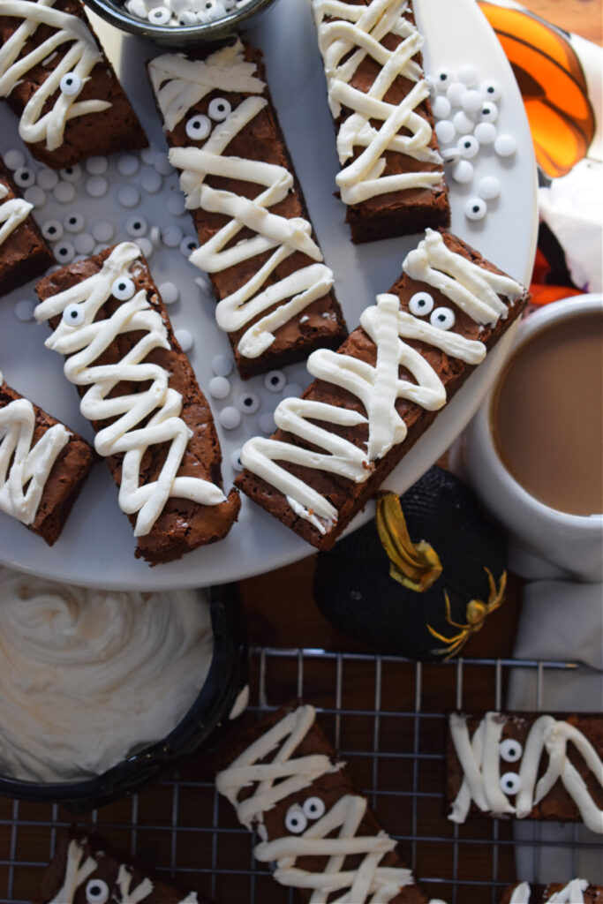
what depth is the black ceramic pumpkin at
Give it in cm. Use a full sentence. The camera is separated from the black ceramic pumpkin by 49.6cm.
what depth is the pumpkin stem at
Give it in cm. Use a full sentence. The camera is separated from the pumpkin stem by 48.8cm.
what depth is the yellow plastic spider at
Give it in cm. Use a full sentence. The camera is separated from the yellow plastic spider by 53.1cm.
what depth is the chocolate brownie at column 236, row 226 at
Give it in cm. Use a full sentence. The camera is separated from the chocolate brownie at column 236, row 226 by 49.4cm.
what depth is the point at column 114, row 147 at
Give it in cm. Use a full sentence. The camera is separated from the point at column 114, row 147 by 50.9cm.
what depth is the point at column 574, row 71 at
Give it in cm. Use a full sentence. The camera is separated from the point at column 574, row 71 by 56.1cm.
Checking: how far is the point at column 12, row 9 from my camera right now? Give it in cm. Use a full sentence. The distance from the camera to the point at column 12, row 9 is 49.3cm.
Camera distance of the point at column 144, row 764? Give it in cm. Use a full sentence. The distance between the camera and the point at column 144, row 764 comes out to 50.1cm.
